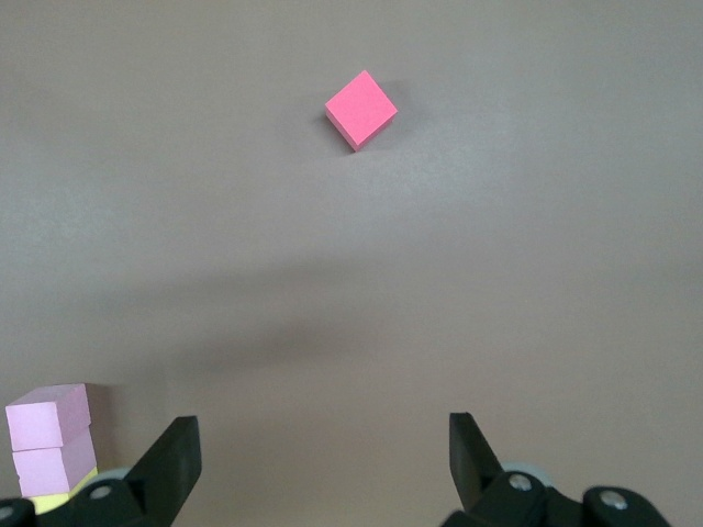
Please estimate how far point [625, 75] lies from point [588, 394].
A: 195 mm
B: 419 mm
B: 419 mm

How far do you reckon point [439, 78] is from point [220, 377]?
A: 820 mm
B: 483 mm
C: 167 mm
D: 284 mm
B: 483 mm

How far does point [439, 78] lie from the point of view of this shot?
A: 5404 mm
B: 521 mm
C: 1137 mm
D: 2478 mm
B: 521 mm

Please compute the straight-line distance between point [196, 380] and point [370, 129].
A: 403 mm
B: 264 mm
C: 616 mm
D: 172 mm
A: 403 mm

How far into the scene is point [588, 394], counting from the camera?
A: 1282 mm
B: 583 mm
B: 583 mm

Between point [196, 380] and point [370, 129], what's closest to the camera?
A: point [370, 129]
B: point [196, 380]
A: point [370, 129]

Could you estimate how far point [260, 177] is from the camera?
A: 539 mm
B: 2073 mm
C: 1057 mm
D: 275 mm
A: 539 mm

